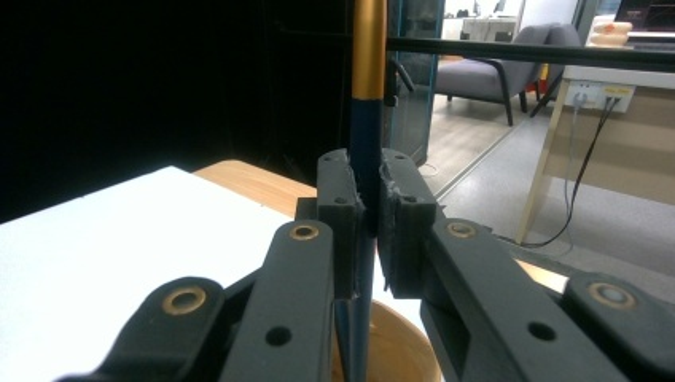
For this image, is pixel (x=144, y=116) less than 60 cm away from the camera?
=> Nope
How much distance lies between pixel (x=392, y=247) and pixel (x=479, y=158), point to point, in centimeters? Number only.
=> 245.0
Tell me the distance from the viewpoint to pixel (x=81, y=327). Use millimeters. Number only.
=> 259
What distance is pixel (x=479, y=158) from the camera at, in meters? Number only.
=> 2.330
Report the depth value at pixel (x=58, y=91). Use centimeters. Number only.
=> 83.4
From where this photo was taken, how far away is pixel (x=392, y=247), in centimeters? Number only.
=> 8.4
